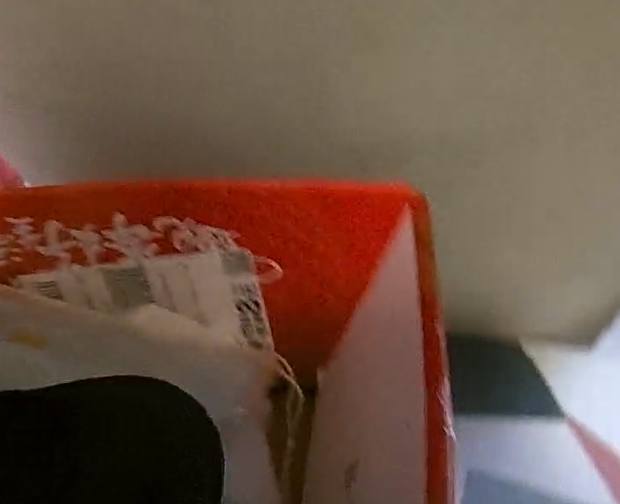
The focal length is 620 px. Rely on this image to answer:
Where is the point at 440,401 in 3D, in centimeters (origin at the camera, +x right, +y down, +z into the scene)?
(3.7, 4.0, 17.0)

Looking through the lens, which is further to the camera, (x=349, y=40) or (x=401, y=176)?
(x=401, y=176)

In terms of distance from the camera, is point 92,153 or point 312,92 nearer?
point 312,92

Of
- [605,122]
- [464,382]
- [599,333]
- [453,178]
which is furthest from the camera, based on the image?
[599,333]

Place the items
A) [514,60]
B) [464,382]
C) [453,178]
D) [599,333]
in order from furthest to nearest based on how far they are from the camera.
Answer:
[599,333] > [464,382] > [453,178] > [514,60]

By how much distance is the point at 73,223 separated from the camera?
0.285 m

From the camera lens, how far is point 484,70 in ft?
0.797

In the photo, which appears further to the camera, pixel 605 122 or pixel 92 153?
pixel 92 153

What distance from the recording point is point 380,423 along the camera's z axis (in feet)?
0.680

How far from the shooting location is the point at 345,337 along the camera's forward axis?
30.3cm

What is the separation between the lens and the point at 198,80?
0.863 feet

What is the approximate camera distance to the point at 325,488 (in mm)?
241

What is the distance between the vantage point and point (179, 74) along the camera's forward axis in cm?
26.3

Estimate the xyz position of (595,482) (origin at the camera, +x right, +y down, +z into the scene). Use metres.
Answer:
(0.155, 0.109, 0.292)

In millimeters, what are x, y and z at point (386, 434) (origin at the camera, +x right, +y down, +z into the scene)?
(26, 58, 199)

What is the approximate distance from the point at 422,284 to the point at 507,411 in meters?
0.154

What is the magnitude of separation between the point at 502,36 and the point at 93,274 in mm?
217

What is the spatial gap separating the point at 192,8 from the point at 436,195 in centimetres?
14.0

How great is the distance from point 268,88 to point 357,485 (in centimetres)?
16.1

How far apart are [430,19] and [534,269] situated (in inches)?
6.71

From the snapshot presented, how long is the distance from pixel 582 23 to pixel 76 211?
0.770 ft

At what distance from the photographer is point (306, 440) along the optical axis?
0.980 ft

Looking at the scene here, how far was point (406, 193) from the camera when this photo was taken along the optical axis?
26.2 cm
